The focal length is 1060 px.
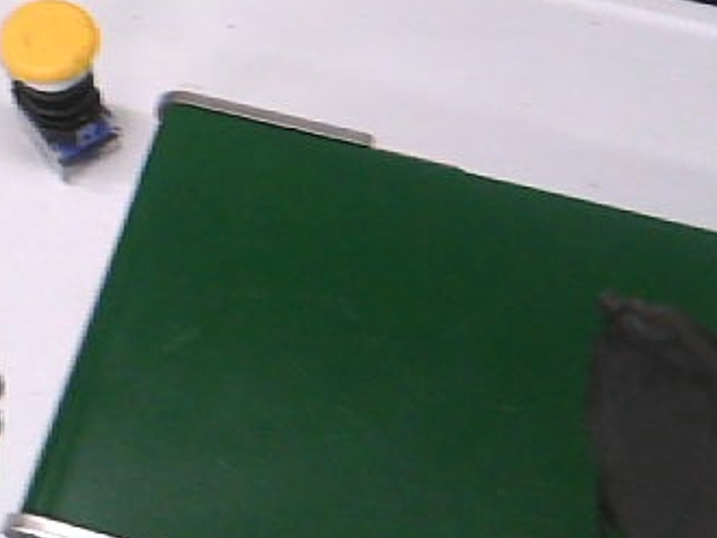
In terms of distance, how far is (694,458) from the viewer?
10.0 cm

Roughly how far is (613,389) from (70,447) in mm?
249

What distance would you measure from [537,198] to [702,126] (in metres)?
0.15

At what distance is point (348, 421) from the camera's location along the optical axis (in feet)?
1.13

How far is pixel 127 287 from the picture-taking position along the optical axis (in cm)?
35.9

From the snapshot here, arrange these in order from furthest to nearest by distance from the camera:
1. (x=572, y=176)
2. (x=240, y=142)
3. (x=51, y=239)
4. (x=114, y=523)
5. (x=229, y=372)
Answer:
1. (x=572, y=176)
2. (x=51, y=239)
3. (x=240, y=142)
4. (x=229, y=372)
5. (x=114, y=523)

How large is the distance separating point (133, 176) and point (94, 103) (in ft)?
0.15

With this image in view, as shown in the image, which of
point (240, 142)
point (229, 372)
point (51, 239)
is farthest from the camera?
point (51, 239)

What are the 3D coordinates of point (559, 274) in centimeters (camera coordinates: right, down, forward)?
(7.0, 0.1, 38.0)

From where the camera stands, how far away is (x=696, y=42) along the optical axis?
526mm

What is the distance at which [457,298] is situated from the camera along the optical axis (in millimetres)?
370

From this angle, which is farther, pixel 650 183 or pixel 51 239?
pixel 650 183

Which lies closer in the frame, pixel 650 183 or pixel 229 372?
pixel 229 372

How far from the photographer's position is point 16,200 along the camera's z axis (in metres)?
0.44

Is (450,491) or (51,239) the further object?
(51,239)

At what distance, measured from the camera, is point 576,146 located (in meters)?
0.49

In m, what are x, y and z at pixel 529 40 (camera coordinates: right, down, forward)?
(0.083, -0.111, 0.512)

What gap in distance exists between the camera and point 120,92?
0.47 m

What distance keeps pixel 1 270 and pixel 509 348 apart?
20.3 centimetres

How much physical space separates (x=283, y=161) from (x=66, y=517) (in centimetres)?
14.2

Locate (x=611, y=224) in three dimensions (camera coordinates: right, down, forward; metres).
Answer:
(0.091, -0.017, 0.393)

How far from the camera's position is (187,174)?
14.97 inches

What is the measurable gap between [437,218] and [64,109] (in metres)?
0.15
